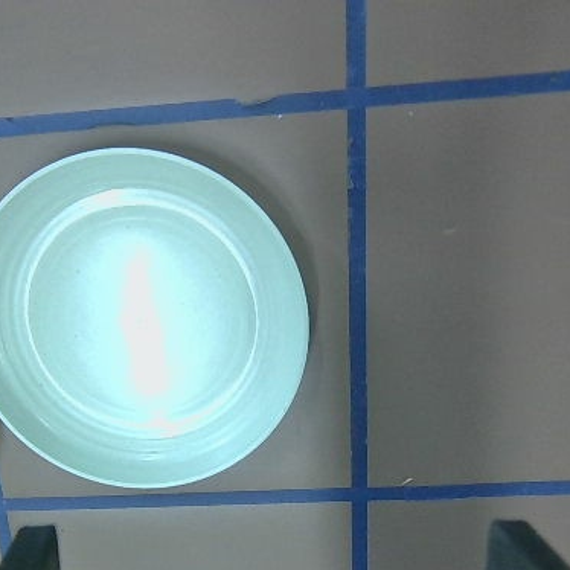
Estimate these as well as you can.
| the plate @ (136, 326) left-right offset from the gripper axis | Left: 6.7 cm. |
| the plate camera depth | 41.6 cm. |
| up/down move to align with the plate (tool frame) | Up: 0.6 cm. |
